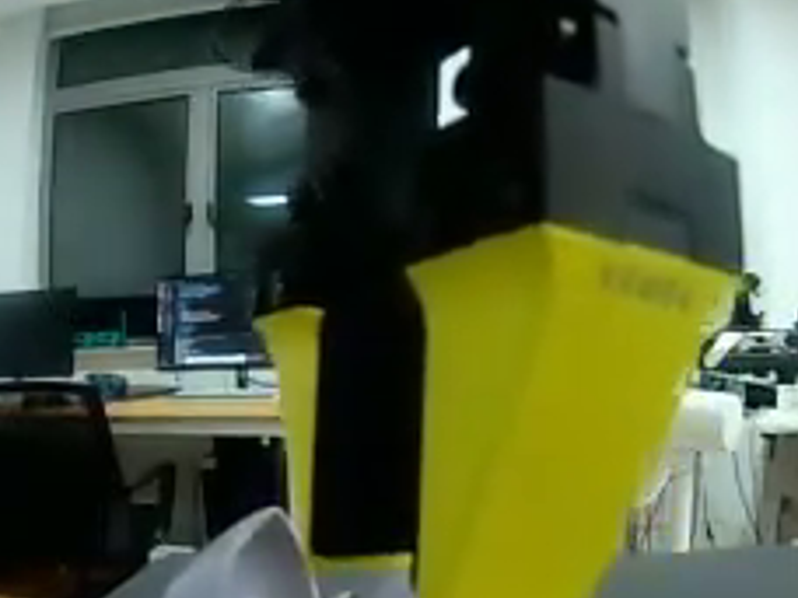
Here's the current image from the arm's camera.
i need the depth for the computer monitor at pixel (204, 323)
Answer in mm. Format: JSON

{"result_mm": 2522}

